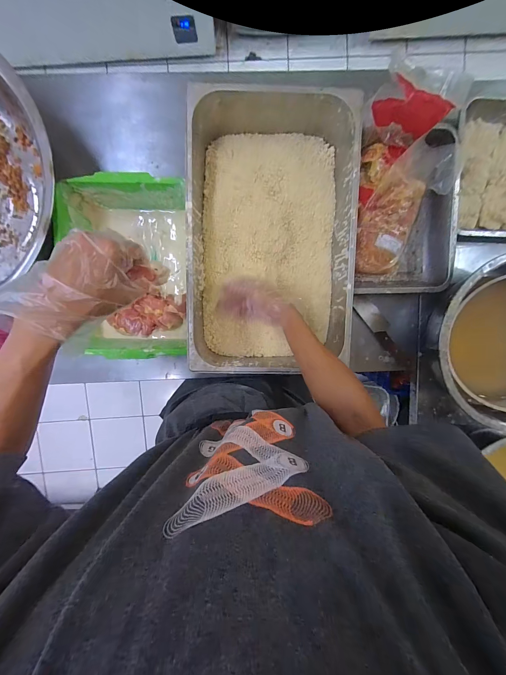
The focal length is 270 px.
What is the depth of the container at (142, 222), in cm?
60.7
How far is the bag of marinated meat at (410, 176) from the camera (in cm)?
61.4
